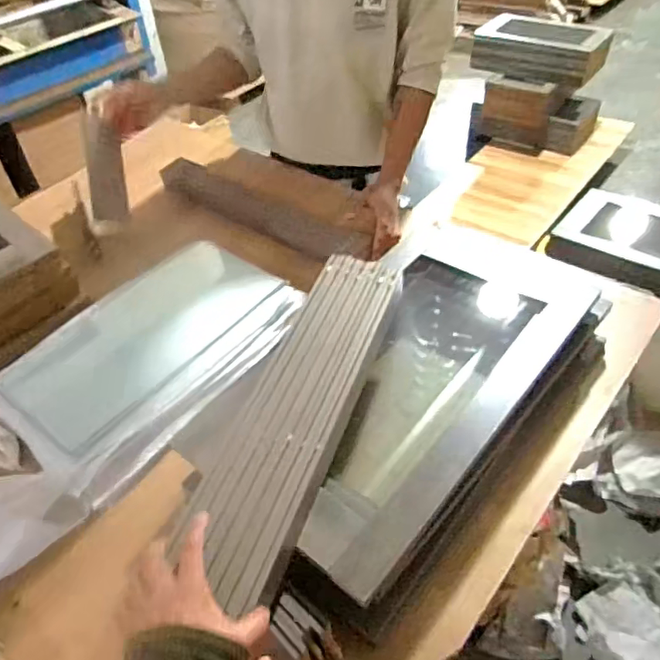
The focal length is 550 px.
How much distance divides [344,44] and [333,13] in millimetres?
51

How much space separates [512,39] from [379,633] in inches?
105.70

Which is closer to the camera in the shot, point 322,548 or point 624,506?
point 322,548

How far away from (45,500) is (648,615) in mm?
1400

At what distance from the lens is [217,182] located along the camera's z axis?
1120 millimetres

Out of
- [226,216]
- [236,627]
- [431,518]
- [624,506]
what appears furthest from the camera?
[624,506]

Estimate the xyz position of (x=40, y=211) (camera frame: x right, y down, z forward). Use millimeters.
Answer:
(-637, -259, 1199)

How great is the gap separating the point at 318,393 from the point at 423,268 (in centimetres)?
32.2

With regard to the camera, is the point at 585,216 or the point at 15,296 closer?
the point at 15,296

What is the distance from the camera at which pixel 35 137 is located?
2.227m

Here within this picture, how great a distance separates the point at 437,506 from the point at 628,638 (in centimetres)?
109.2

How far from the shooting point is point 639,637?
1311 mm

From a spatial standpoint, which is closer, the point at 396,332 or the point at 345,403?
the point at 345,403

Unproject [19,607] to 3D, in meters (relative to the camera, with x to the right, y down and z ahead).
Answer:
(-0.353, 0.315, 0.598)

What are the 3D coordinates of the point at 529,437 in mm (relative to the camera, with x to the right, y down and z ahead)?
(239, 130, 668)

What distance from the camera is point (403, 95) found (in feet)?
3.590

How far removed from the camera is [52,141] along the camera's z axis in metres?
2.258

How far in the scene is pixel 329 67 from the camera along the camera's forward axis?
3.425ft

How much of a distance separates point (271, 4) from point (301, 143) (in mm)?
245

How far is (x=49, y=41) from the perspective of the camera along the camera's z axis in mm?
2240

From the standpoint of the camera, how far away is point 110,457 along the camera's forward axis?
688 mm

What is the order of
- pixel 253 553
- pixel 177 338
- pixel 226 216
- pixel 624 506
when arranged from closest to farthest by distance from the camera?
1. pixel 253 553
2. pixel 177 338
3. pixel 226 216
4. pixel 624 506

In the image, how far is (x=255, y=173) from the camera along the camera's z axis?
1.117 meters
